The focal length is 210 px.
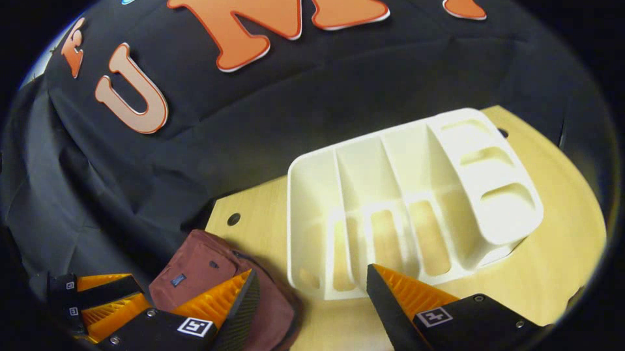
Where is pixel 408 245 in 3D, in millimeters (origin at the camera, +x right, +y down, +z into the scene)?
(178, 143, 333)

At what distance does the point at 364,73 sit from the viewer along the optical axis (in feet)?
1.345

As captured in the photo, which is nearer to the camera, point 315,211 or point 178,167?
point 315,211

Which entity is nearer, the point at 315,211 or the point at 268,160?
the point at 315,211

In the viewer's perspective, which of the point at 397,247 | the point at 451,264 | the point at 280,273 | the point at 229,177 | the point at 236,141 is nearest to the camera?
the point at 451,264

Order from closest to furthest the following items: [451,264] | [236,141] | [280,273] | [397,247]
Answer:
[451,264], [397,247], [280,273], [236,141]

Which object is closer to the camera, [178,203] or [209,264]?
[209,264]

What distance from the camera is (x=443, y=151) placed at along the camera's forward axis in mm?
279

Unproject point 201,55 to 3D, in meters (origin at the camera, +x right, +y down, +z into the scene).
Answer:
(-0.243, -0.311, 0.343)

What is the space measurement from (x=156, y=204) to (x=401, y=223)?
804 millimetres

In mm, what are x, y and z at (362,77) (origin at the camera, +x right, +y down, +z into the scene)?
(115, -254, 418)

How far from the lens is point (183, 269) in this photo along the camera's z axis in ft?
1.296

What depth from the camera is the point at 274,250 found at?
0.483m

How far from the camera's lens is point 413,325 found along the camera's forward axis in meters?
0.063

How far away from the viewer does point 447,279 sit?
24.9cm

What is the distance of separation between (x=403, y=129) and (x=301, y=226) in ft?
0.804

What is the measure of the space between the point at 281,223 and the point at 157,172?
0.542 m

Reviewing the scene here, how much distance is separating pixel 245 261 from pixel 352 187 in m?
0.277

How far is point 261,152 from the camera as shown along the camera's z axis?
598mm

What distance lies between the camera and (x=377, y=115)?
51.4 centimetres

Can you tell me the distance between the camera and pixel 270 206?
62.1cm

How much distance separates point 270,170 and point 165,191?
0.449m

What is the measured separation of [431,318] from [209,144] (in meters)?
0.632
